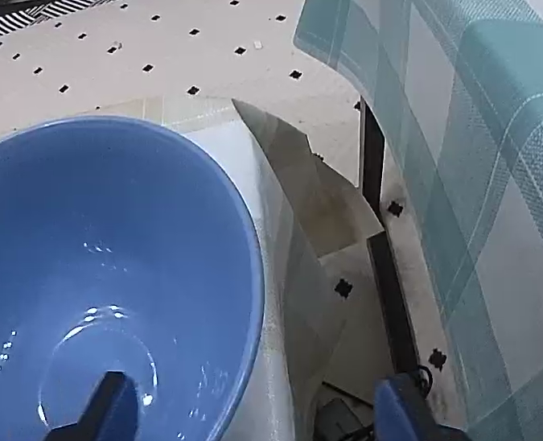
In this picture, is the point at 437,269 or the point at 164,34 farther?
the point at 164,34

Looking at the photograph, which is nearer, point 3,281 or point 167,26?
point 3,281

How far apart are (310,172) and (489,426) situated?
0.289 m

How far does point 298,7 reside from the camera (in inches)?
42.37

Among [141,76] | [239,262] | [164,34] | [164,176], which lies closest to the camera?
[239,262]

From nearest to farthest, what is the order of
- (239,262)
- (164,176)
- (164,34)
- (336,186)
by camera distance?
(239,262)
(164,176)
(336,186)
(164,34)

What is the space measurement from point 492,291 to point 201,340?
14.6 cm

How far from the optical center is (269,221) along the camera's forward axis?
0.262 metres

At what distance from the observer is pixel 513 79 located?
0.603 feet

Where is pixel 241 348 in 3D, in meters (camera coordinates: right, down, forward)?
(-0.008, 0.033, 0.125)

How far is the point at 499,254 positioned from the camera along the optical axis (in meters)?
0.214

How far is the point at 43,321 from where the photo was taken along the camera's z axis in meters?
0.202

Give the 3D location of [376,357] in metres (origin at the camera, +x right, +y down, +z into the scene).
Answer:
(0.128, 0.163, 0.569)

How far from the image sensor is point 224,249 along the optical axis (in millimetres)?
158

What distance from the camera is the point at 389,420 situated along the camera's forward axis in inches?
3.99

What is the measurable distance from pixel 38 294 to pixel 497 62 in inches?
9.02

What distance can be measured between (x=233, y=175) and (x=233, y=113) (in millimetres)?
54

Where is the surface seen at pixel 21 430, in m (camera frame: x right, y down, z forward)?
(-0.105, 0.087, 0.174)

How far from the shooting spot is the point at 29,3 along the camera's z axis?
1317 mm

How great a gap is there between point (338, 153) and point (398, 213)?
0.501 feet

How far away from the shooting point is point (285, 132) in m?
0.407

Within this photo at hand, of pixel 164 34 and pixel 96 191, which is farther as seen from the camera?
pixel 164 34

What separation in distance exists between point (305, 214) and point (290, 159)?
0.230ft
